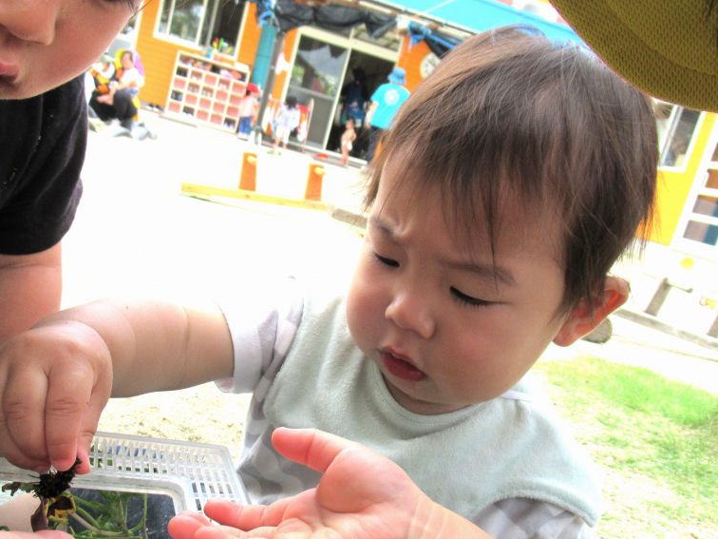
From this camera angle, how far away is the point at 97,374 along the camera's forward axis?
95 centimetres

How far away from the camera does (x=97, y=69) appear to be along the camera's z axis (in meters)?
8.32

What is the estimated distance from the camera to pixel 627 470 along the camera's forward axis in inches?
99.3

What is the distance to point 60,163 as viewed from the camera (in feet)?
4.50

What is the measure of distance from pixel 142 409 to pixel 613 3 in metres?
1.49

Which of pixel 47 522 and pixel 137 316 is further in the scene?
pixel 137 316

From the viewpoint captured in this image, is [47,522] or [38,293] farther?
[38,293]

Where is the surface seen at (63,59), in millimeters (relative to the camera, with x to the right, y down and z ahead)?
(-344, -244, 852)

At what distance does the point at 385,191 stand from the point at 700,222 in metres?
9.50

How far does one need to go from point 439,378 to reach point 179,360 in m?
0.41

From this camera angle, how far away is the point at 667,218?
10016 millimetres

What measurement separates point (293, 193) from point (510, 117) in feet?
20.0

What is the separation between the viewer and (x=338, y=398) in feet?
4.05

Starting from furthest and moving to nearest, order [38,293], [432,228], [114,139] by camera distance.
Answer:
[114,139] → [38,293] → [432,228]

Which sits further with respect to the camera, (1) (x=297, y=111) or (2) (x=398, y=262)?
(1) (x=297, y=111)

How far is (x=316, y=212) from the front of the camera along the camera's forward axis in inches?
242

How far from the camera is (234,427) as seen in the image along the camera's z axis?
199 centimetres

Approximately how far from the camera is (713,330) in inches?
227

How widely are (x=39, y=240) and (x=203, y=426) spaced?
75 centimetres

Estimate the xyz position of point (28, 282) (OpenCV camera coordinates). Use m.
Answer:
(-0.63, 0.03, 1.39)

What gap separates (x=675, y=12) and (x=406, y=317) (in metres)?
0.49

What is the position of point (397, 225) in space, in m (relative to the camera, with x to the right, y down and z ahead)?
(0.05, -0.06, 1.05)

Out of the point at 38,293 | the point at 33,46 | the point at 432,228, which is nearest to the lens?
the point at 33,46
